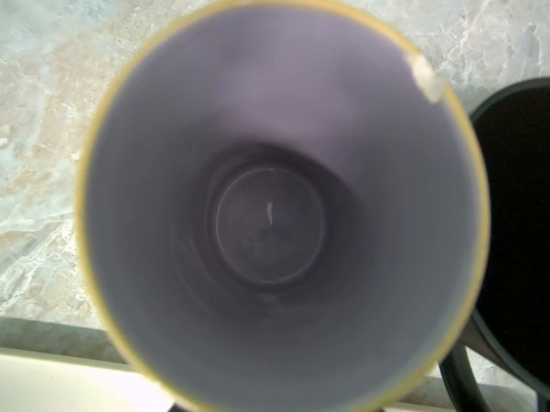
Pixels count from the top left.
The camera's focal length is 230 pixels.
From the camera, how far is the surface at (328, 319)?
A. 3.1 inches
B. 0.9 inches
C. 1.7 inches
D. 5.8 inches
A
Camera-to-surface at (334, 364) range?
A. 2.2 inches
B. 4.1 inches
A
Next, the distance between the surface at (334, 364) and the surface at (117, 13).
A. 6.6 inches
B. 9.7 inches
B
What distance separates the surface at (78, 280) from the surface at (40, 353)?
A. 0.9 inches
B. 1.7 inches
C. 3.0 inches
B
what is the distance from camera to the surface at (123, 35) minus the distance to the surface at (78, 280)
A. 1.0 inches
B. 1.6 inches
A
